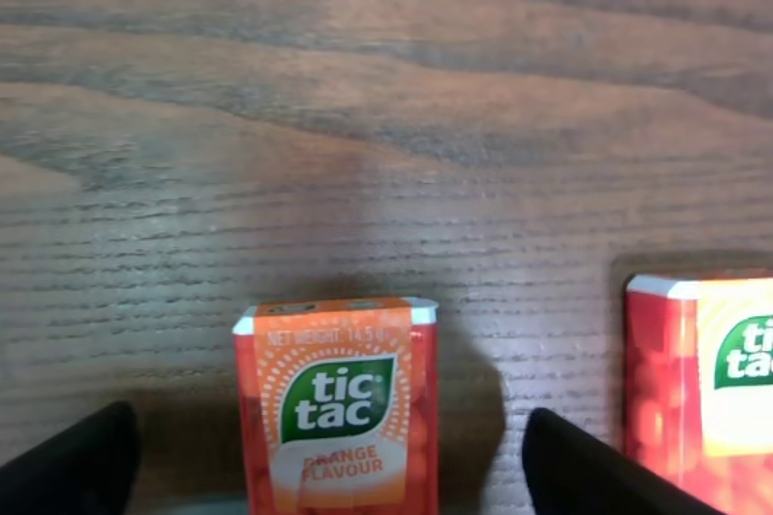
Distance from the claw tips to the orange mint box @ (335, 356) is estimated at two centimetres.
